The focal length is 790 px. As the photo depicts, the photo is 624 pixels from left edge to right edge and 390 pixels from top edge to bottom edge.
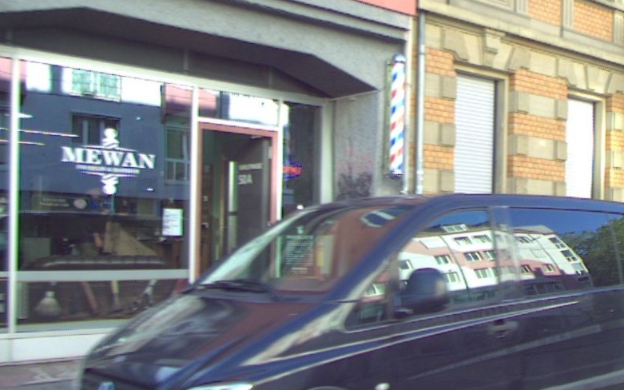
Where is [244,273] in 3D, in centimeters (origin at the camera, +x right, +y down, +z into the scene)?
(-45, 52, 548)

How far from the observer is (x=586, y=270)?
5.34 meters

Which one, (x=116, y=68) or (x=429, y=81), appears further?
(x=429, y=81)

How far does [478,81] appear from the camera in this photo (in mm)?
11444

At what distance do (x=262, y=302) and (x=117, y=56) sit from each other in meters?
6.02

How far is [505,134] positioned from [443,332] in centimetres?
758

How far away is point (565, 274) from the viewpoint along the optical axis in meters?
5.12

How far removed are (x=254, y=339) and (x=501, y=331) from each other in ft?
5.33

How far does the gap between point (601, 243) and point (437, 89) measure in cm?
552

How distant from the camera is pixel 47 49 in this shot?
28.7 ft

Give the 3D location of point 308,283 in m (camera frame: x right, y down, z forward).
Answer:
(-0.01, 0.48, 4.45)

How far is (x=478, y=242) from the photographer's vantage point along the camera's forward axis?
5087 millimetres

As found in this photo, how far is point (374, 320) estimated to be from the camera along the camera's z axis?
4066 mm

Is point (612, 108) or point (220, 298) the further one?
point (612, 108)

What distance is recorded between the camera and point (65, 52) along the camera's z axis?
9.09m

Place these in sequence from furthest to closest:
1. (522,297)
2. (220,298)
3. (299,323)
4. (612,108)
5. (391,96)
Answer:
(612,108)
(391,96)
(522,297)
(220,298)
(299,323)

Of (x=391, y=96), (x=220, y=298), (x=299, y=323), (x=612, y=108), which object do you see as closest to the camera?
(x=299, y=323)

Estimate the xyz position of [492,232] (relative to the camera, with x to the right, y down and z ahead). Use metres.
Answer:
(1.14, 0.22, 4.89)

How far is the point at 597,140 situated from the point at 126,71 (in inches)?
308

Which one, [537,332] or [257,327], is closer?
[257,327]

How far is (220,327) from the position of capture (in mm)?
4039

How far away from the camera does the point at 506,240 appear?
487cm

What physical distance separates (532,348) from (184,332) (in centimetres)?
212
